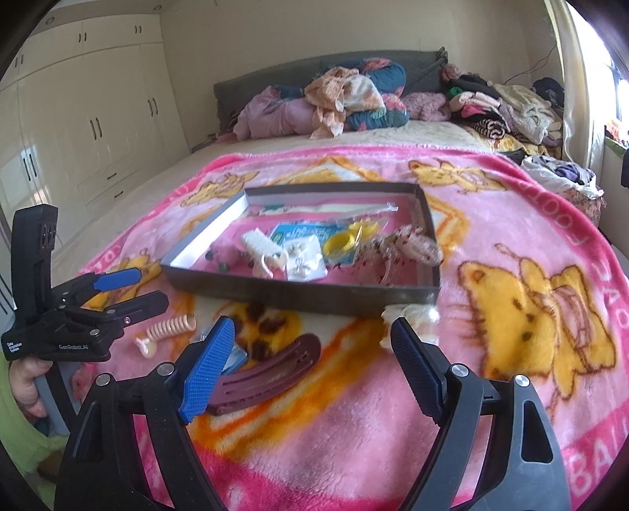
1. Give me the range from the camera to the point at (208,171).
74.8 cm.
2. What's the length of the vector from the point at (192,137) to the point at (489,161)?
301.3 cm.
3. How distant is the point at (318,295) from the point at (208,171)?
74.3 cm.
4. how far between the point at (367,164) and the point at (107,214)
117.0 cm.
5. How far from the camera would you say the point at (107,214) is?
84.4 cm.
